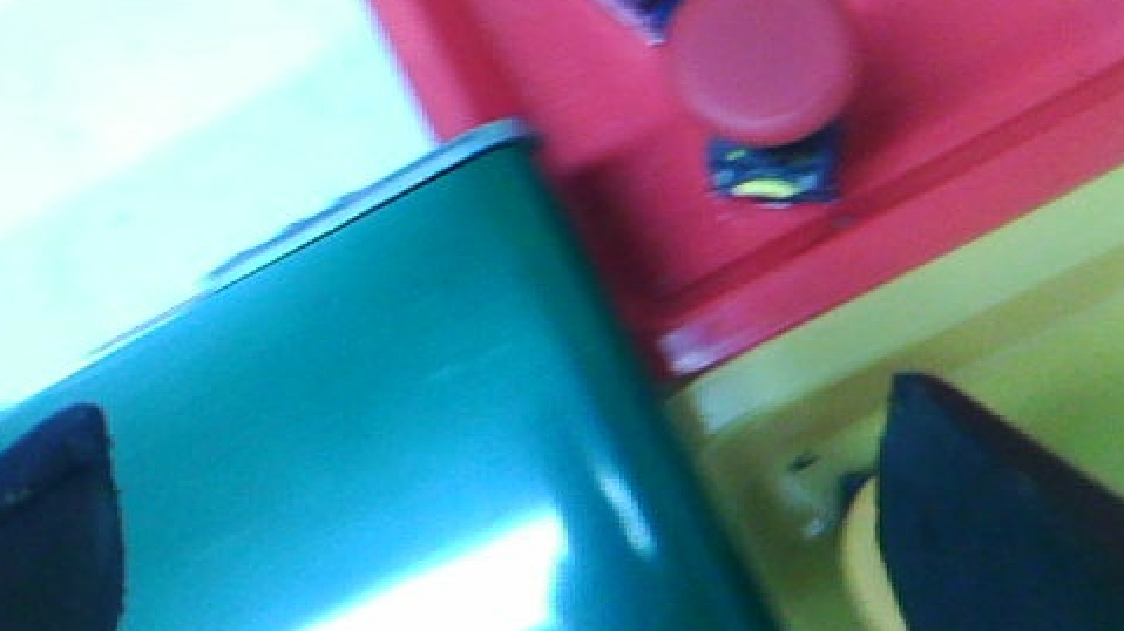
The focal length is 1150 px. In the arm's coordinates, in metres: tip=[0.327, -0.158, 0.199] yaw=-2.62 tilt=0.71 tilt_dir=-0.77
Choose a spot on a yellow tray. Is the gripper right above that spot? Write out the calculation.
Yellow tray: pixel (1089, 320)
Spot straight below the gripper: (658, 509)
Offset right in the image ≈ 0.094 m
Offset up in the image ≈ 0.041 m
Image right, in the arm's axes = (cos(yaw), sin(yaw)) = (cos(-2.62), sin(-2.62)) = (-0.867, -0.498)
Image up, in the arm's axes = (-sin(yaw), cos(yaw)) = (0.498, -0.867)
Move = offset right × image right + offset up × image up = 0.094 × (-0.867, -0.498) + 0.041 × (0.498, -0.867) = (-0.061, -0.082) m
Target = tip + move = (0.327, -0.158) + (-0.061, -0.082) = (0.266, -0.240) m
Length of the move = √((-0.061)² + (-0.082)²) = 0.102 m
Lined up (within 0.02 m)? 0.102 ≥ 0.02, so no
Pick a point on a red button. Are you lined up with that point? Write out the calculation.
Red button: pixel (761, 48)
Spot straight below the gripper: (658, 509)
Offset right in the image ≈ 0.028 m
Offset up in the image ≈ 0.085 m
Image right, in the arm's axes = (cos(yaw), sin(yaw)) = (cos(-2.62), sin(-2.62)) = (-0.867, -0.498)
Image up, in the arm's axes = (-sin(yaw), cos(yaw)) = (0.498, -0.867)
Move = offset right × image right + offset up × image up = 0.028 × (-0.867, -0.498) + 0.085 × (0.498, -0.867) = (0.018, -0.088) m
Target = tip + move = (0.327, -0.158) + (0.018, -0.088) = (0.345, -0.246) m
Length of the move = √(0.018² + (-0.088)²) = 0.090 m
Lined up (within 0.02 m)? 0.090 ≥ 0.02, so no
